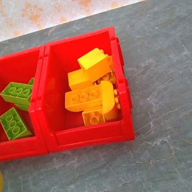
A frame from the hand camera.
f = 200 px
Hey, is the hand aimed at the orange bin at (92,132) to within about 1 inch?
No.
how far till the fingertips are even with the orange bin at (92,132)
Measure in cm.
It's 16 centimetres.
